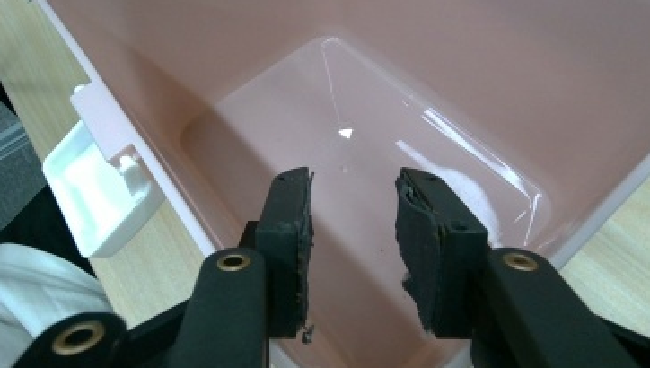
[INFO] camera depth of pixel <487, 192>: 22.4 cm
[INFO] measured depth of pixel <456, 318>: 7.8 cm
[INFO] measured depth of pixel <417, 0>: 21.2 cm
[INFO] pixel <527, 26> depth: 16.9 cm
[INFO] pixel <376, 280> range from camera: 20.8 cm
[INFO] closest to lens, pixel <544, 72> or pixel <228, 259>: pixel <228, 259>
